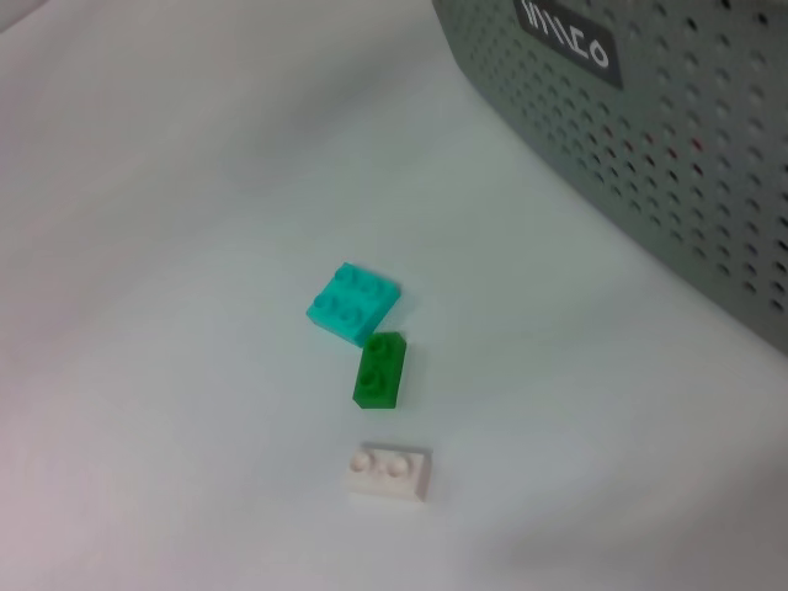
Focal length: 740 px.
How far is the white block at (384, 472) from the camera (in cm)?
28.9
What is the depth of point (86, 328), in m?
0.402
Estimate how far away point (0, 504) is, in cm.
35.8
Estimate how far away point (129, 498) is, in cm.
33.1
